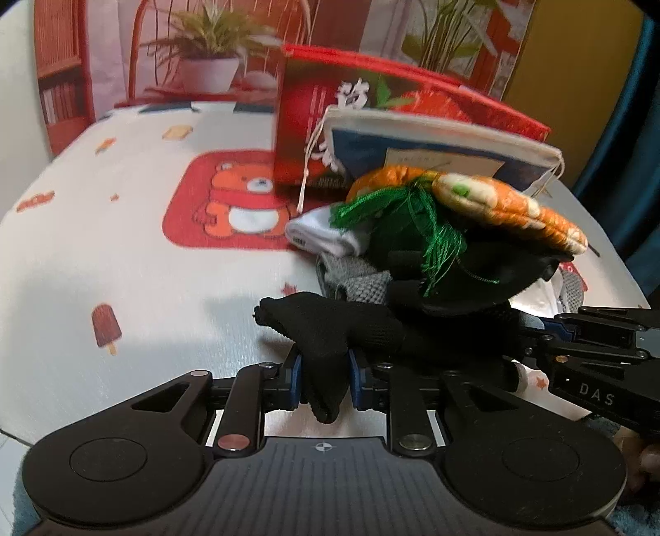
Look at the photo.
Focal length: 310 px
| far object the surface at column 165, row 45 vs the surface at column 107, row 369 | The surface at column 165, row 45. |
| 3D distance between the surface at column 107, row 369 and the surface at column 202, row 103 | 51 cm. |
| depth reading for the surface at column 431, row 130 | 17 cm. |
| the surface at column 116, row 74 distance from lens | 48 cm. |
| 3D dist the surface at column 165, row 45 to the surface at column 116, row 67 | 14 cm. |
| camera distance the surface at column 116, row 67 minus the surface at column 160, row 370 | 29 cm. |
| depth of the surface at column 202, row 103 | 49 cm. |
